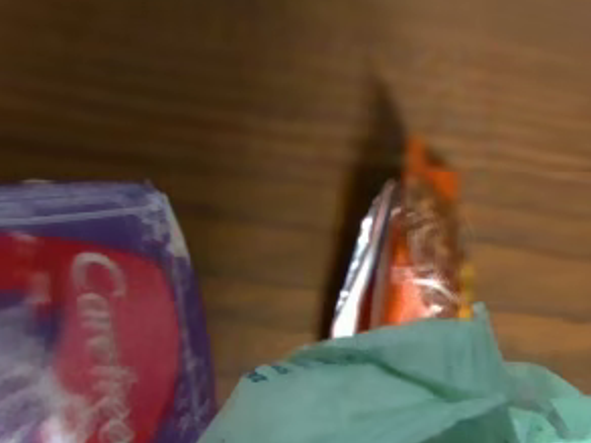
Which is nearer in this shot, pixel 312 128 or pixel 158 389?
pixel 158 389

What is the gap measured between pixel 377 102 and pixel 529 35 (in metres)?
0.071

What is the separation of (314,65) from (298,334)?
8.7cm

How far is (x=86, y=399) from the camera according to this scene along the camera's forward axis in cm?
13.7

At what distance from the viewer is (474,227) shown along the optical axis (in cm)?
23.8

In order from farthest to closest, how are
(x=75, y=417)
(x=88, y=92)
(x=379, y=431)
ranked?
(x=88, y=92) → (x=75, y=417) → (x=379, y=431)

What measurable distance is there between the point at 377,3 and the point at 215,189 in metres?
0.084

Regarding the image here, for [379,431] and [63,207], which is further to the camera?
[63,207]

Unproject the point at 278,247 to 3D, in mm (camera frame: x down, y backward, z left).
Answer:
(9, -212, 5)

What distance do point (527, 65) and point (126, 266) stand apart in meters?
0.175

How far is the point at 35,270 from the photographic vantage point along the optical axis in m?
0.135

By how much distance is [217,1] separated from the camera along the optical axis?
8.09 inches

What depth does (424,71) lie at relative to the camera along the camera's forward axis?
0.755ft

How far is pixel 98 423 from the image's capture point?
0.138 m

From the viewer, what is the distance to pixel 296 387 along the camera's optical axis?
8.7 cm

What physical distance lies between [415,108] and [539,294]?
8.8 cm

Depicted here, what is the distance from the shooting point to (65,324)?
0.446 ft

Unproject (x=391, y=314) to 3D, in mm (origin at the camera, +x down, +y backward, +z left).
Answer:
(29, -202, -30)

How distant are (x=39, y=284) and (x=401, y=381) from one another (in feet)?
0.267

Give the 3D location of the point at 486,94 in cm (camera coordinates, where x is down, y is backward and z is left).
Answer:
(-4.7, -23.9, -7.0)

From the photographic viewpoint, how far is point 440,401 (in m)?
0.081

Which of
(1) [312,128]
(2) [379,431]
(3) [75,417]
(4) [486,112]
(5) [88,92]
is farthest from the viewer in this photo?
(4) [486,112]

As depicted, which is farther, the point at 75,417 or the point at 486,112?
the point at 486,112
